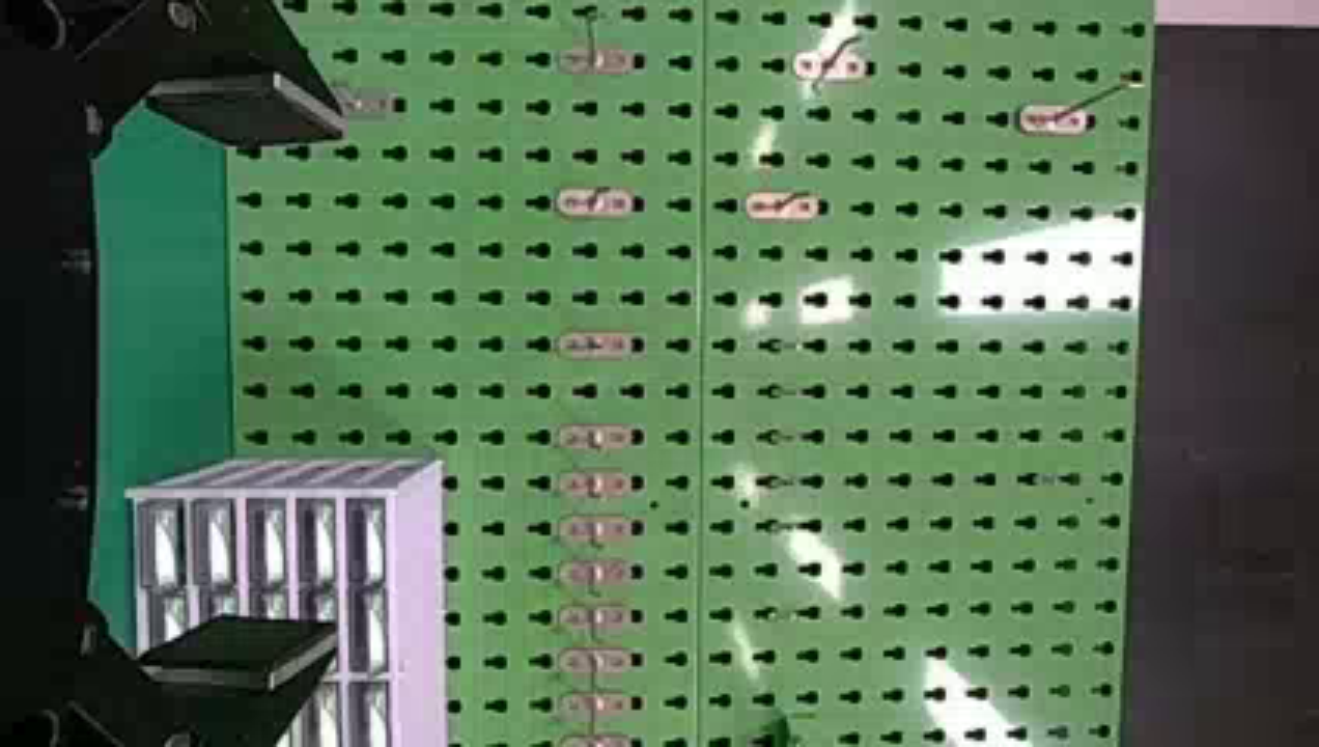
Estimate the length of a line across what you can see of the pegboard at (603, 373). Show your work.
Real size ≈ 98.4 cm
Endpoints: (237, 373), (1133, 373)
Size in pixels = 1133 - 237 = 896 px
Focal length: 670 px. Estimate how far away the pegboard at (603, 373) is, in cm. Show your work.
Depth = focal length × real size / size in pixels = 670 × 98.4 / 896 = 73.6 cm
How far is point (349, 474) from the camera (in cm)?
63.4
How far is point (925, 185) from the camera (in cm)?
72.9
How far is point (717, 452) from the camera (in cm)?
73.6
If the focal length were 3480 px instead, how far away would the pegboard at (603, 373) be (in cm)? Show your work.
Depth = focal length × real size / size in pixels = 3480 × 98.4 / 896 = 382.2 cm
